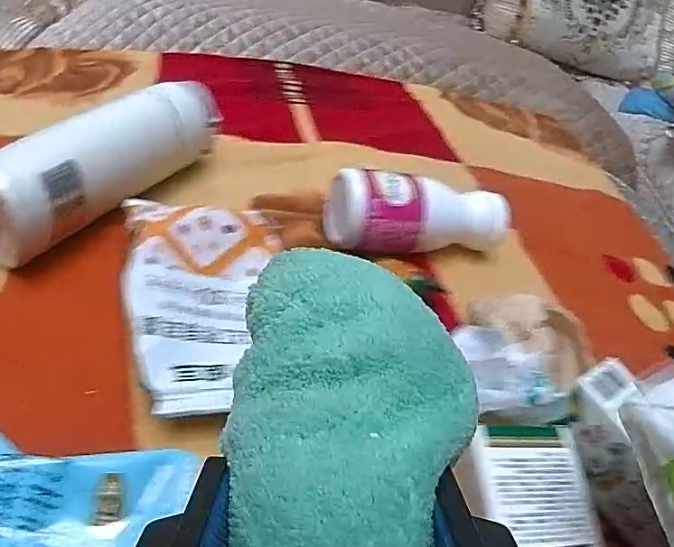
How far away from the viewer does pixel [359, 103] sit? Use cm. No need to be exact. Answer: 52
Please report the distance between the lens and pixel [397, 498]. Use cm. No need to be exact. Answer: 9
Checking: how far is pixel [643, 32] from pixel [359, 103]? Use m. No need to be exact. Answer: 1.36
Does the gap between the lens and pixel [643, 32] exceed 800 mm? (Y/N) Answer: Y.
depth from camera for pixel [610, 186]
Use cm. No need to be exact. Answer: 53
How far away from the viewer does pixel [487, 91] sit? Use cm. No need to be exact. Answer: 110
